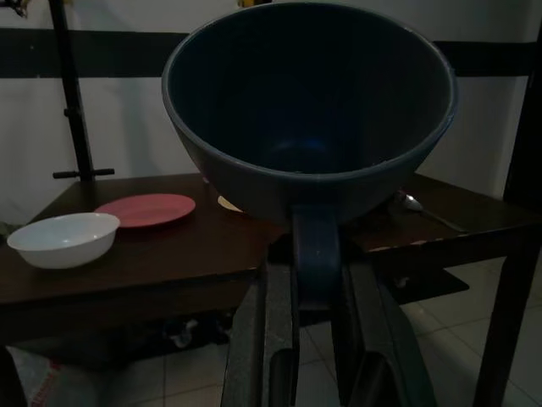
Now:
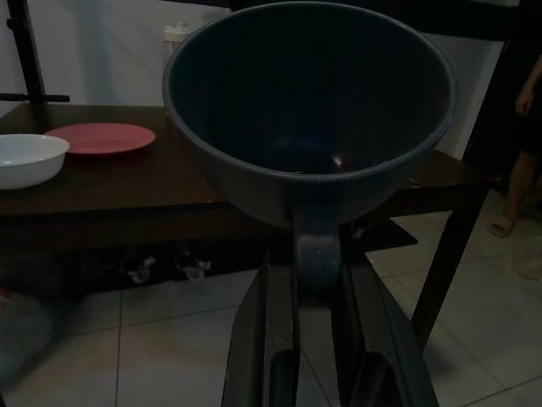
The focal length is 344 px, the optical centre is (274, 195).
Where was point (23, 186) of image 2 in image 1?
[80, 263]
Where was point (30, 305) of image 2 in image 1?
[79, 377]
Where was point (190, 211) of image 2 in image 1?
[235, 278]
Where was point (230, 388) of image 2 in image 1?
on the gripper
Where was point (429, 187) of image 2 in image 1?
[477, 235]
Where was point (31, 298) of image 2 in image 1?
[79, 369]
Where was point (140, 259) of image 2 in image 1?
[182, 323]
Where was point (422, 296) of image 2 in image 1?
[485, 352]
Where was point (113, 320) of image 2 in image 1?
[158, 389]
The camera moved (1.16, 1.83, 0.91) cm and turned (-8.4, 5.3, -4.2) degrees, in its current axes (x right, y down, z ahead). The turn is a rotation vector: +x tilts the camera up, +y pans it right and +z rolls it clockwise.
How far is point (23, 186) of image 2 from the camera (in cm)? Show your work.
Match in image 1: (80, 263)
Lens distortion: small
With the camera's turn undone = (80, 263) rotated by (8.4, -5.3, 4.2) degrees = (36, 198)
Disparity in x = 36 − 23 = 13 px
Pixels from centre = 36 − 274 = -238 px
Depth = (focal length × move right − pixels from centre × move ahead) / disparity = (344 × 1.16 − (-238) × 0.91) / 13 = (399.04 − (-216.58)) / 13 = 615.62 / 13 = 47.4 cm
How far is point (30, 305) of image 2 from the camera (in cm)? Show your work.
Match in image 1: (79, 377)
Lens distortion: small
With the camera's turn undone = (79, 377) rotated by (8.4, -5.3, 4.2) degrees = (37, 310)
Disparity in x = 37 − 30 = 7 px, too small to triangulate
Estimated depth ≈ 95.6 cm
